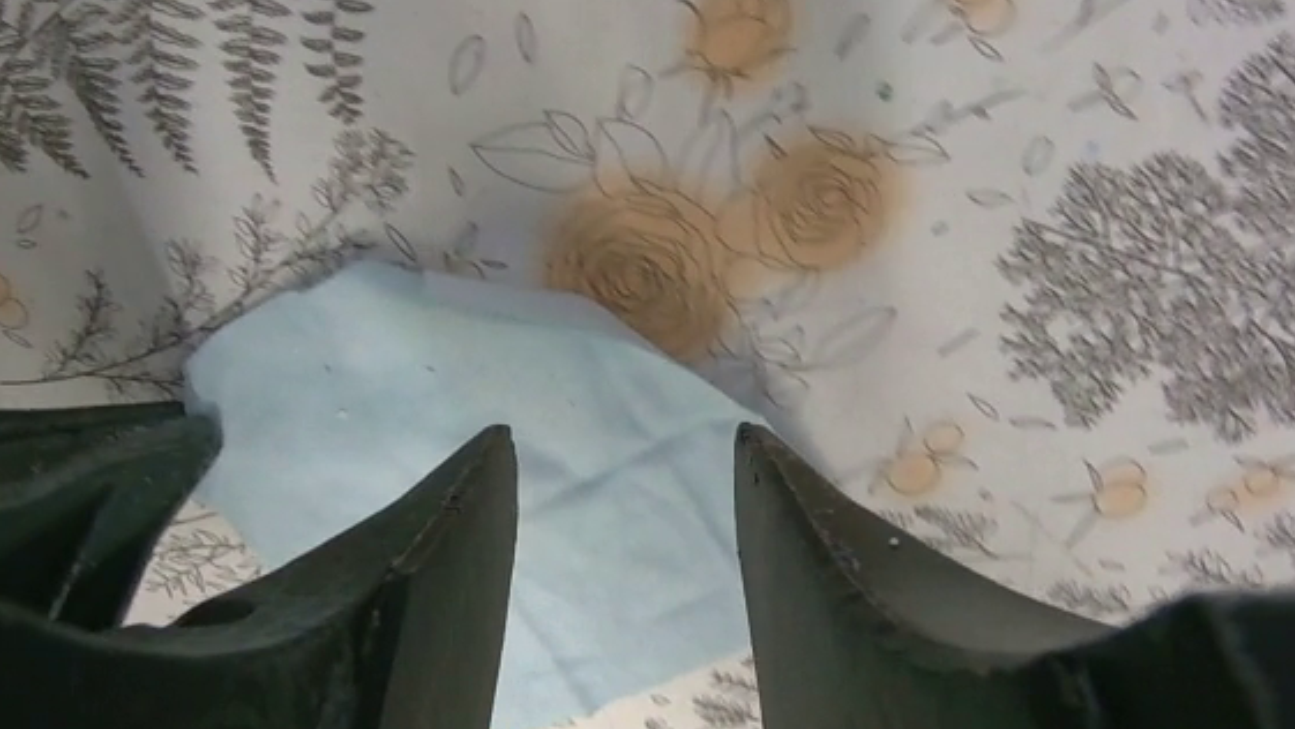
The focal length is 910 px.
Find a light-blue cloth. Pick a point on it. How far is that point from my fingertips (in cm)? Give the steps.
Where the fingertips would meet: at (619, 453), depth ≈ 14.9 cm
Light-blue cloth: at (347, 384), depth ≈ 21.3 cm
Ahead = object depth - fingertip depth = 21.3 - 14.9 = 6.4 cm
Right of the fingertips ≈ -6.5 cm
Down from the fingertips ≈ -0.8 cm
Distance = √(ahead² + right² + down²) = √(6.4² + (-6.5)² + (-0.8)²) = 9.2 cm
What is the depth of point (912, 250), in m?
0.190
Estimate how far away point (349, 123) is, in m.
0.191
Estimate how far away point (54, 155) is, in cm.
19.9
